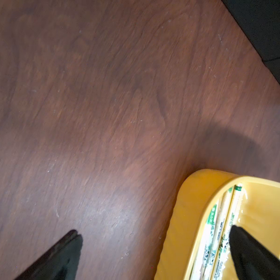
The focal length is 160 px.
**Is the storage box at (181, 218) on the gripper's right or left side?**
Right, as far as I can tell.

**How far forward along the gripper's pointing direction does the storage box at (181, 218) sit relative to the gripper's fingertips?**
Close to 6.0cm.

